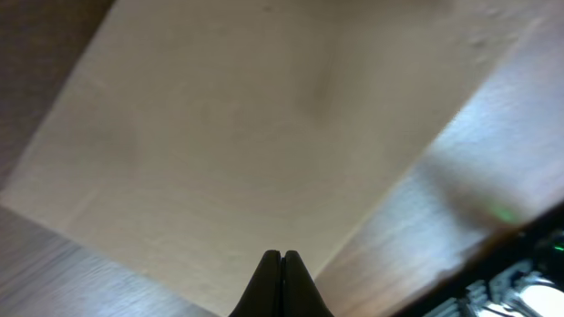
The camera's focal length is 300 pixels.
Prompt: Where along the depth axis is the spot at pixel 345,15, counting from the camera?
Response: 113 millimetres

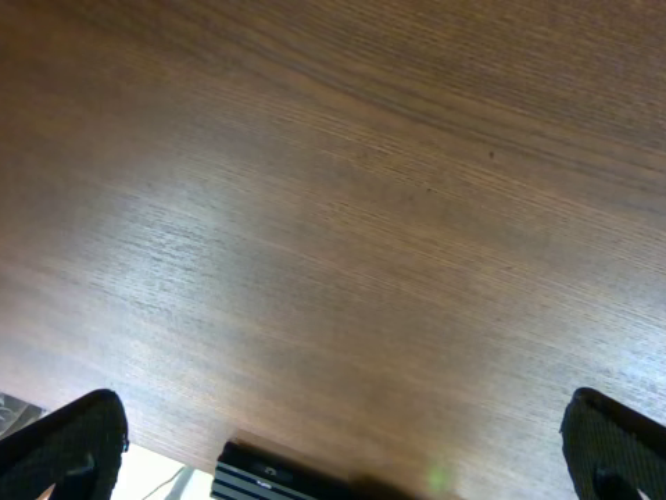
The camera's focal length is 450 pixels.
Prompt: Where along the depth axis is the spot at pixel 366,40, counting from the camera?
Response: 233 millimetres

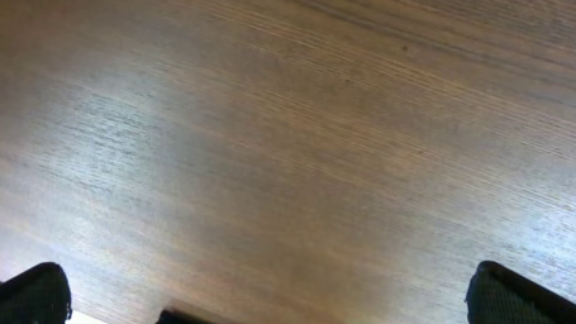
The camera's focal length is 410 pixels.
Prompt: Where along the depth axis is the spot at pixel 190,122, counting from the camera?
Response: 299 millimetres

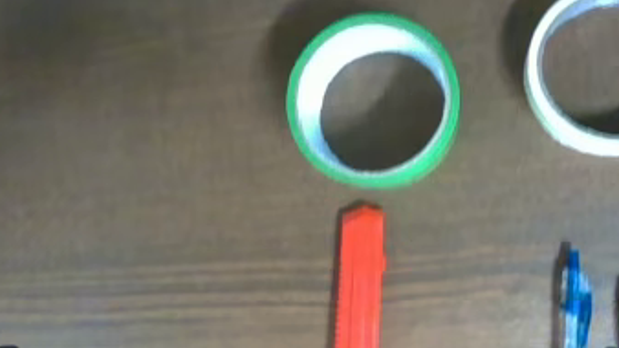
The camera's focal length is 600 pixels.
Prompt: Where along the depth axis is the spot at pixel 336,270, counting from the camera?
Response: 356 millimetres

